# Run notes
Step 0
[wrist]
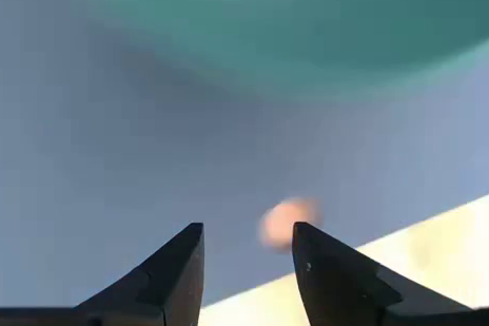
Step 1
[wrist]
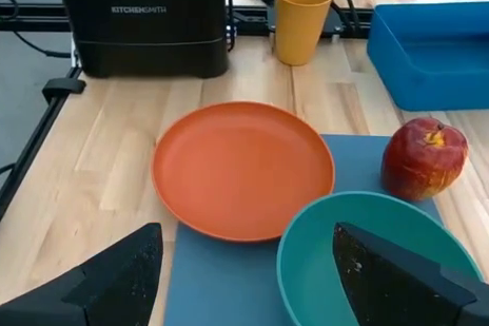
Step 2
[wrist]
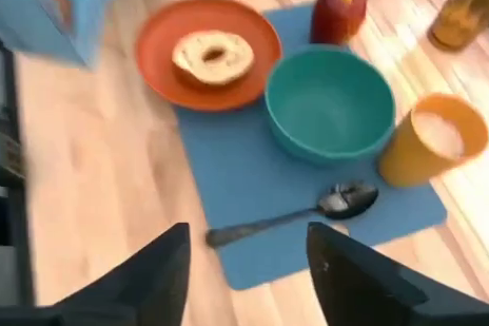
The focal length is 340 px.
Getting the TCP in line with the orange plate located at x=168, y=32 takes 8.4 centimeters left and 7.7 centimeters up.
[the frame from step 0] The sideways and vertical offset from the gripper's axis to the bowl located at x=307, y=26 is 2.4 centimeters right and 6.4 centimeters up.
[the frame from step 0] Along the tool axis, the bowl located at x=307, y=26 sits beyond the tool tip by 5.2 centimeters.
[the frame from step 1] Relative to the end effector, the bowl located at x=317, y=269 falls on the right.
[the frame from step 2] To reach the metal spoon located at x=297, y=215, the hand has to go right.
